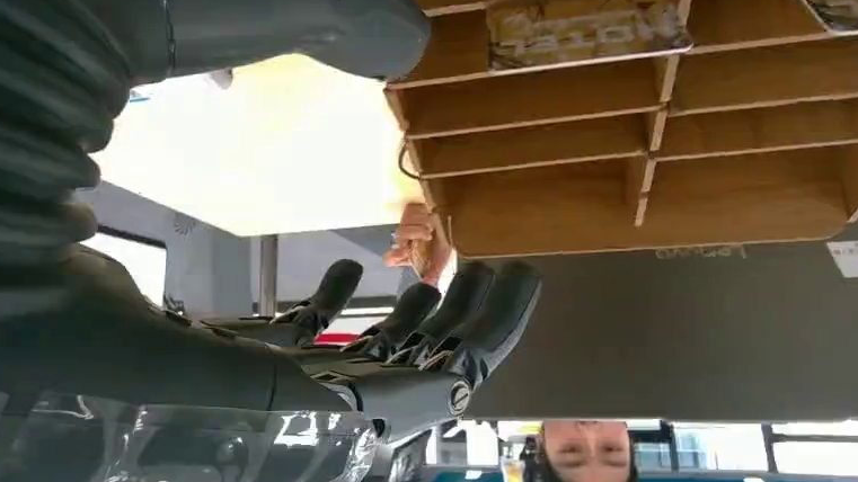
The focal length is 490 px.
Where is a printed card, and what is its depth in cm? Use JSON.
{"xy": [587, 27], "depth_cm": 14.3}
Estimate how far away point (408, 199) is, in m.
0.632
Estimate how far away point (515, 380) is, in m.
0.324
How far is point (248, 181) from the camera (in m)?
0.545
